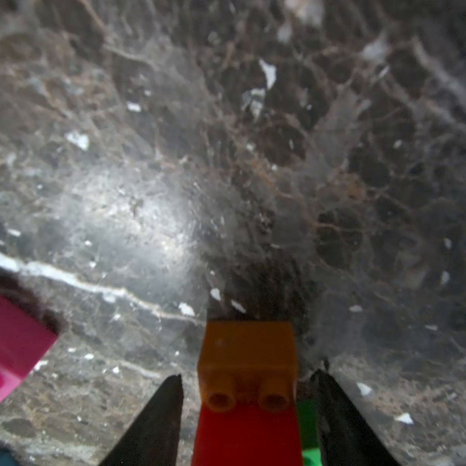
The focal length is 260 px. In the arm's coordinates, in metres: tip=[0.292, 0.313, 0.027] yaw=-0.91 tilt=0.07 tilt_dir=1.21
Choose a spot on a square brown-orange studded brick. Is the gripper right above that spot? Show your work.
Square brown-orange studded brick: pixel (248, 347)
Going straight down, the gripper lands at: (246, 388)
Error right in the image: about 0.001 m
Error up in the image: about 0.019 m
Image right, in the arm's axes = (cos(yaw), sin(yaw)) = (cos(-0.91), sin(-0.91)) = (0.614, -0.790)
Image up, in the arm's axes = (-sin(yaw), cos(yaw)) = (0.790, 0.614)
Move = error right * image right + error up * image up = 0.001 * (0.614, -0.790) + 0.019 * (0.790, 0.614) = (0.016, 0.011) m
New position = tip + move = (0.292, 0.313) + (0.016, 0.011) = (0.308, 0.324) m
Distance to move = sqrt(0.016^2 + 0.011^2) = 0.019 m
Lined up (within 0.02 m)? 0.019 < 0.02, so yes
